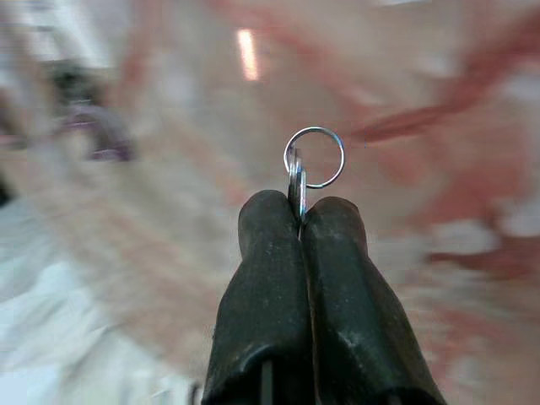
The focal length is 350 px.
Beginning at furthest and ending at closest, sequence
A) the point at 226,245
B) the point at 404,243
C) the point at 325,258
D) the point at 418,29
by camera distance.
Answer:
the point at 226,245, the point at 404,243, the point at 418,29, the point at 325,258

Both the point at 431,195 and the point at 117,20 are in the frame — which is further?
the point at 117,20

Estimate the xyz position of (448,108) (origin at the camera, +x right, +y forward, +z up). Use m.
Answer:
(0.067, 0.129, 0.036)

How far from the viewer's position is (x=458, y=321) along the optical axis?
190 mm

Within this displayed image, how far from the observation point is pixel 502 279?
6.26 inches

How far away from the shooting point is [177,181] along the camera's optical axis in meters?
0.266

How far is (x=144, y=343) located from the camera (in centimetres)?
71.4

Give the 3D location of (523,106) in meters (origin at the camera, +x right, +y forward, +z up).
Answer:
(0.086, 0.116, 0.033)

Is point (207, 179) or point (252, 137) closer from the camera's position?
point (252, 137)

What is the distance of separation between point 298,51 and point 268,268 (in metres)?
0.116

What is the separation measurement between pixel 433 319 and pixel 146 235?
0.285 m

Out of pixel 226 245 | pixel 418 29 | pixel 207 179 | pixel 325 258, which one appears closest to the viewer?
pixel 325 258

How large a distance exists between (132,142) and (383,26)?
0.689ft

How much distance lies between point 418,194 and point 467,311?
0.076 m

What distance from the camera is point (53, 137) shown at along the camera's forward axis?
0.352 meters

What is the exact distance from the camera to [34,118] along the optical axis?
1.154 ft

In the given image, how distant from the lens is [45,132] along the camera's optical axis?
0.356 metres

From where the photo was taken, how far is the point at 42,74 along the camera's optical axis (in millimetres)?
286

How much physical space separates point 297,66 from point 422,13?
5.5 cm

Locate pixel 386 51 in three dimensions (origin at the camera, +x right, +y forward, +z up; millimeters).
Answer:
(43, 130, 57)

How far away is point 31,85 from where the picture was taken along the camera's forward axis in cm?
31.1

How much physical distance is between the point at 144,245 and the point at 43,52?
0.206 metres

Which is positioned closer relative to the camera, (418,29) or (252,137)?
(418,29)
